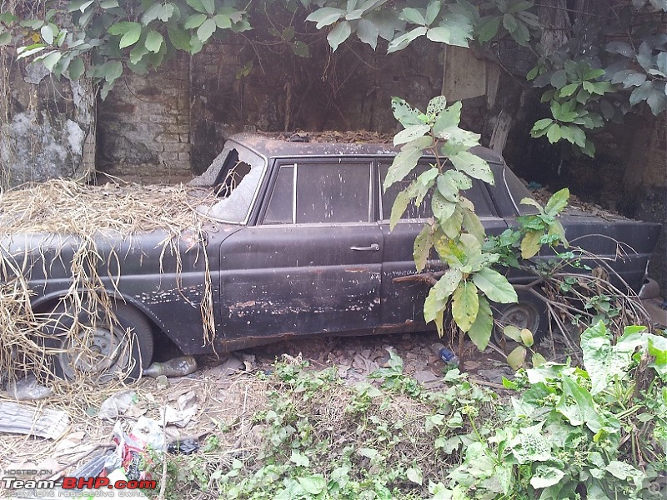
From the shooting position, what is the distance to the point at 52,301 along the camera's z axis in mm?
3359

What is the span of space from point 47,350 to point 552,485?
114 inches

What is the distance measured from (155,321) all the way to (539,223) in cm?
253

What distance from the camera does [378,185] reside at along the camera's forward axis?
3781 mm

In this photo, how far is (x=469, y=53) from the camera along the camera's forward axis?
617cm

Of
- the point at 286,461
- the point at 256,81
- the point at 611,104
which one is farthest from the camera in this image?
the point at 256,81

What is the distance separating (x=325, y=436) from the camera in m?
2.96

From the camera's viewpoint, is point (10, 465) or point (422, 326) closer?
point (10, 465)

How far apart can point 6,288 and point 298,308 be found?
5.77 feet

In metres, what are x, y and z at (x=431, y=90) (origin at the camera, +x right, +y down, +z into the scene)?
(1.15, -1.87, 6.35)

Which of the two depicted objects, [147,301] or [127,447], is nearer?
[127,447]

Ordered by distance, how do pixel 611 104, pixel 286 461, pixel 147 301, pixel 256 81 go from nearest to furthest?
pixel 286 461 < pixel 147 301 < pixel 611 104 < pixel 256 81

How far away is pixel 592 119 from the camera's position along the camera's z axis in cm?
442

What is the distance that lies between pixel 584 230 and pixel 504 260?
0.83 metres

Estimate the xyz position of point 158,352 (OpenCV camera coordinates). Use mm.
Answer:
(-1247, 729, 3873)

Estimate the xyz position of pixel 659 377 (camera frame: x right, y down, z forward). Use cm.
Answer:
(136, 53, 227)

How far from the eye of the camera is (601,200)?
18.8ft

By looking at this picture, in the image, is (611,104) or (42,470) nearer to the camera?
(42,470)

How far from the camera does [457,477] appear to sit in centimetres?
241

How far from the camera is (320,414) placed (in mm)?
3014

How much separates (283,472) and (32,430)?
60.5 inches

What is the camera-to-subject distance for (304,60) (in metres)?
5.98

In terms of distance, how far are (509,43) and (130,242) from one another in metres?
4.71
